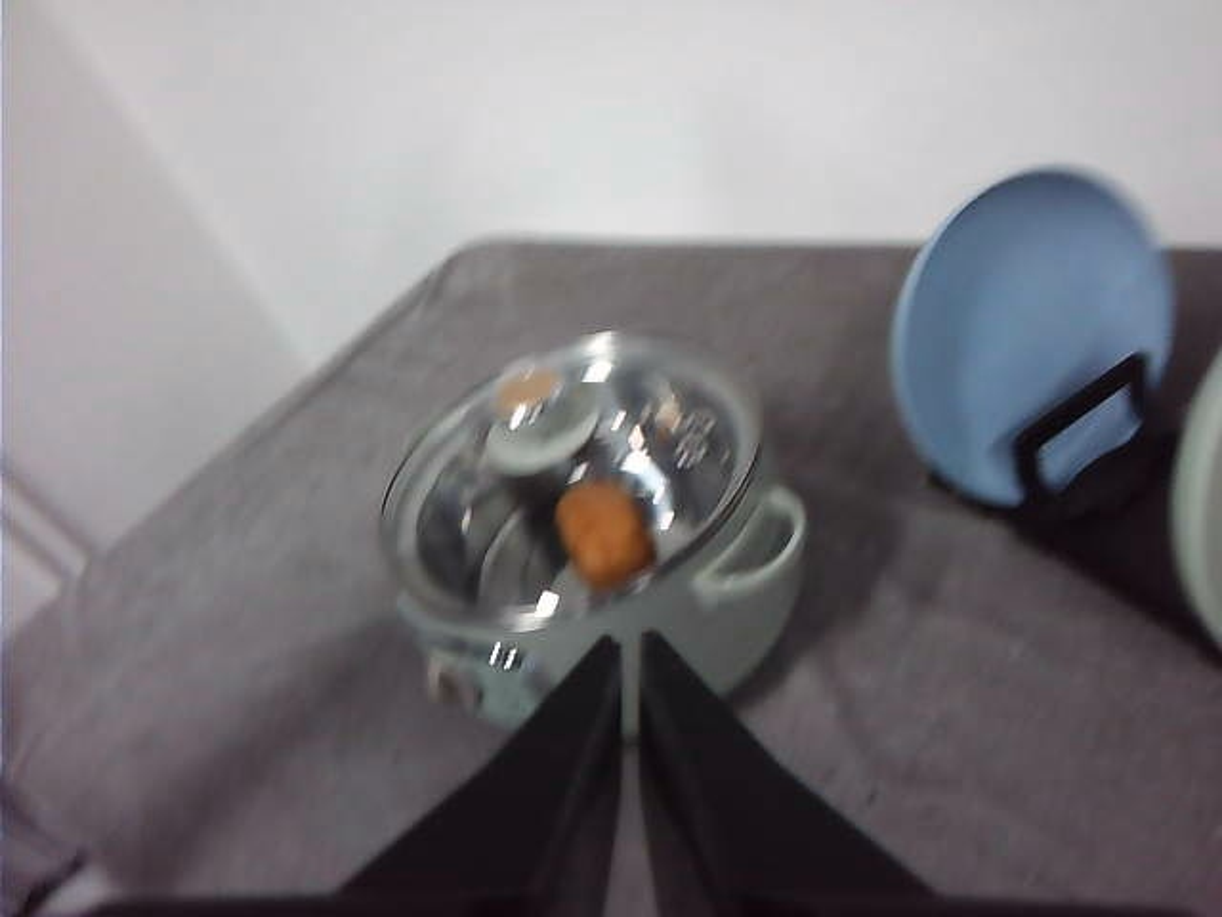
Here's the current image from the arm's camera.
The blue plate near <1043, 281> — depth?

53.2 centimetres

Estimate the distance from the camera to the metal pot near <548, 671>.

44.6 centimetres

